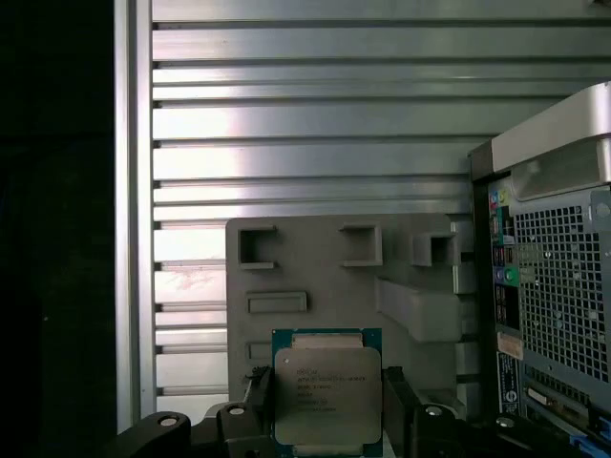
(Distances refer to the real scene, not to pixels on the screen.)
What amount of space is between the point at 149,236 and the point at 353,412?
28.3 cm

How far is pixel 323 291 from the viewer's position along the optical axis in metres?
0.362

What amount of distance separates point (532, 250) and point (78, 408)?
4.376 feet

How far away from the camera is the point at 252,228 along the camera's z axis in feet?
1.073

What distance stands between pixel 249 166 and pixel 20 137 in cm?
117.8

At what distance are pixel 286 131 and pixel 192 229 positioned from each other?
0.133 m

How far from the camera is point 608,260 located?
224 millimetres

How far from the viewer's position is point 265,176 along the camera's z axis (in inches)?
14.63

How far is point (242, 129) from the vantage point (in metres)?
0.373

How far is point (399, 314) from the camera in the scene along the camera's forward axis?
0.290 metres

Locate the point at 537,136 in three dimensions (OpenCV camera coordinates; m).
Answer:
(0.163, -0.067, 0.261)

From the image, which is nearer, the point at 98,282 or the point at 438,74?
the point at 438,74

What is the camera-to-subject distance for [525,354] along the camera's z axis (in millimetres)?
310

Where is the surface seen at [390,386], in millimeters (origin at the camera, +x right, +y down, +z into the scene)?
(31, 55, 135)

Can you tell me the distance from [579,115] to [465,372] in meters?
0.252

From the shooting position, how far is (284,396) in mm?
149

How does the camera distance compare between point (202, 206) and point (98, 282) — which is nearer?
point (202, 206)

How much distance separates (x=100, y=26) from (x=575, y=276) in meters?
1.434

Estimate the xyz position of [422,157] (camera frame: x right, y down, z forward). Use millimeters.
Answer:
(118, -75, 377)

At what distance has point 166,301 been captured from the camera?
364mm

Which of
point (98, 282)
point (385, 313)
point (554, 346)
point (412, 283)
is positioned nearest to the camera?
point (554, 346)

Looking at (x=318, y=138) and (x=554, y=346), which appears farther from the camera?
(x=318, y=138)

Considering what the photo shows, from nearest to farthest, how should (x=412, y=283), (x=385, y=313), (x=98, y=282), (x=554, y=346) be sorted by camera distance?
(x=554, y=346) → (x=385, y=313) → (x=412, y=283) → (x=98, y=282)
